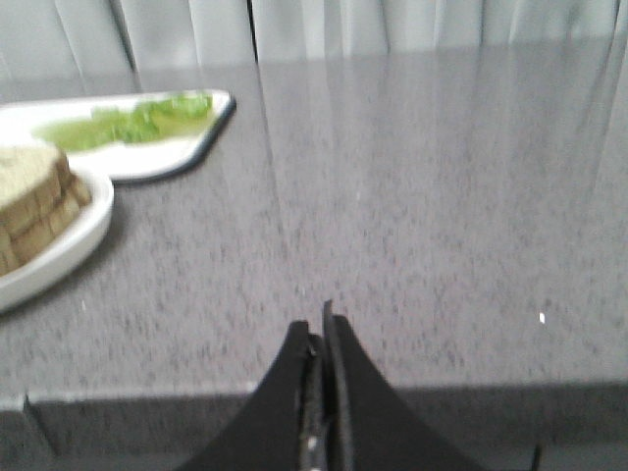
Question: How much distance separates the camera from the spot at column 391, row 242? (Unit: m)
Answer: 0.281

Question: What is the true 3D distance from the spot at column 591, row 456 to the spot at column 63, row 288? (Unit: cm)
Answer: 26.8

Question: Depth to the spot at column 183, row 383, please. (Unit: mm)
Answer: 202

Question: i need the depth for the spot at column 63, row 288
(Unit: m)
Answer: 0.268

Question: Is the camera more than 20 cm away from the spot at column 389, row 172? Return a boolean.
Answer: true

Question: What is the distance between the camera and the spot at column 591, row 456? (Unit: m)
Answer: 0.202

